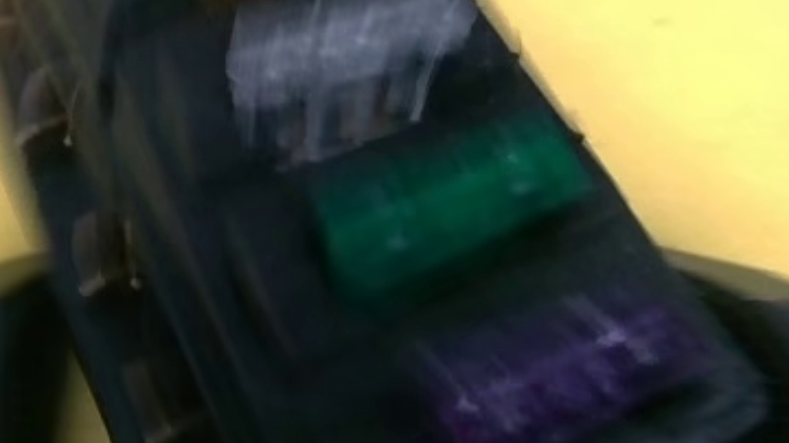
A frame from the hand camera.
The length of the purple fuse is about 2.2 centimetres.
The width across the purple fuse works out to 1.0 centimetres.
